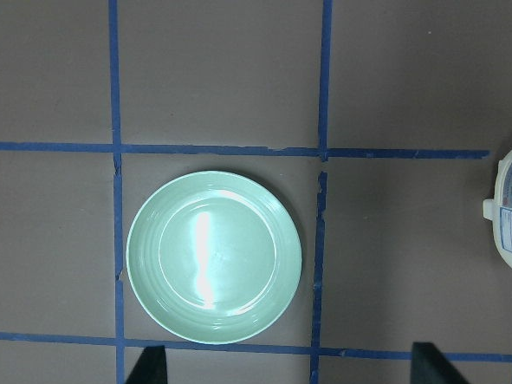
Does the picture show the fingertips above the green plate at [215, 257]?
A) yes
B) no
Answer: B
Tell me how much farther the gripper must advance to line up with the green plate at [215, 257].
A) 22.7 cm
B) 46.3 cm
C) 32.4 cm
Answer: C
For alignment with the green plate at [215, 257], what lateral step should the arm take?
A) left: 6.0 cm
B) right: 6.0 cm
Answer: A
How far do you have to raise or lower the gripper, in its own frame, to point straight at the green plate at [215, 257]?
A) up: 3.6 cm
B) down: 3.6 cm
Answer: B
